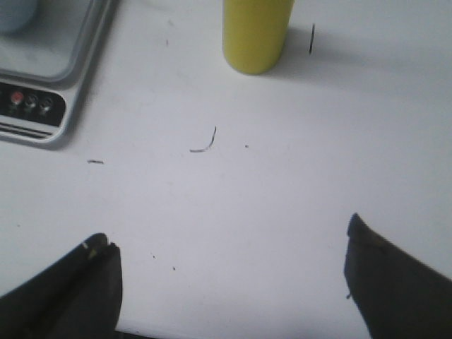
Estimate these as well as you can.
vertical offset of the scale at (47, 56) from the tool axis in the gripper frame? up by 46 millimeters
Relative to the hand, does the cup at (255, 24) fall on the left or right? right
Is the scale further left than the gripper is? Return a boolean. true
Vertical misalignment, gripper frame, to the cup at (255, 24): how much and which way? up by 76 millimeters
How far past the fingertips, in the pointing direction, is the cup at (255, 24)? about 228 millimeters
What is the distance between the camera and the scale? about 339 millimeters
